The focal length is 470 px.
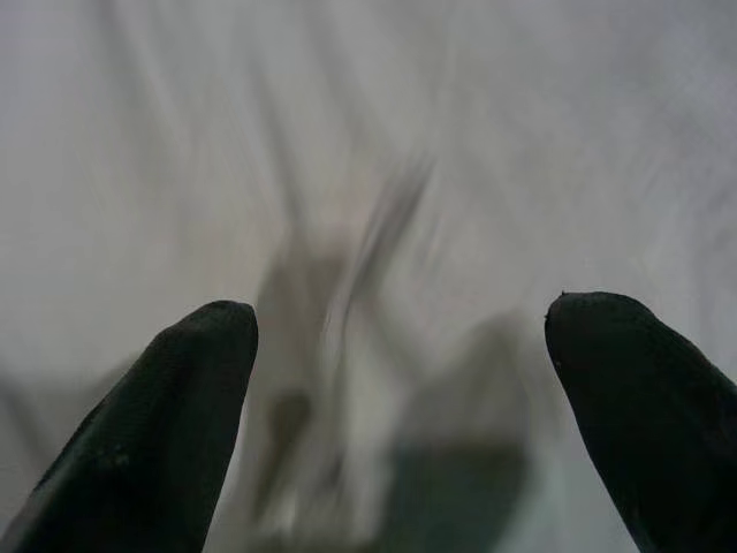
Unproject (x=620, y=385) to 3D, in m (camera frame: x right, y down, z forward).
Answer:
(0.040, 0.018, 0.075)

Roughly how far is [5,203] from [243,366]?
82 mm

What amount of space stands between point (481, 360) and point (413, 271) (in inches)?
1.55

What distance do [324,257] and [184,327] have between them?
0.244ft

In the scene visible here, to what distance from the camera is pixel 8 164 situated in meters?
0.123

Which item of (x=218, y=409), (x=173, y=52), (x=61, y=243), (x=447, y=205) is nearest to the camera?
(x=218, y=409)

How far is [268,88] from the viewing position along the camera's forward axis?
160 mm

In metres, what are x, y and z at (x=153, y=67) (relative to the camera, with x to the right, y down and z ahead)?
(-0.069, -0.065, 0.145)

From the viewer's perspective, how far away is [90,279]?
0.405 feet

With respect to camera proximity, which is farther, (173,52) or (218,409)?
(173,52)

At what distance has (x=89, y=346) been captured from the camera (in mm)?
121

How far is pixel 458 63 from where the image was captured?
0.205 metres

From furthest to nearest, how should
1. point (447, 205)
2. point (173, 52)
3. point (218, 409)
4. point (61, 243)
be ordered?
point (447, 205)
point (173, 52)
point (61, 243)
point (218, 409)

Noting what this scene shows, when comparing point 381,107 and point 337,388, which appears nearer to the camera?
point 337,388

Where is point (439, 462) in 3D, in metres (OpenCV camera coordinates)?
(0.021, 0.061, 0.151)

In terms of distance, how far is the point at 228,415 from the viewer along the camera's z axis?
0.276 feet

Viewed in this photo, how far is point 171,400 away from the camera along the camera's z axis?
0.213ft

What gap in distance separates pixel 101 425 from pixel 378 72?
0.531 feet

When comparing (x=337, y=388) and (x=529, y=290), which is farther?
(x=529, y=290)

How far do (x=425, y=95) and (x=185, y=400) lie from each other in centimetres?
16.1

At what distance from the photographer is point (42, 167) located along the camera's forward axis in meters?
0.126

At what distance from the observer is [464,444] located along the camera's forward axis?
0.508 feet
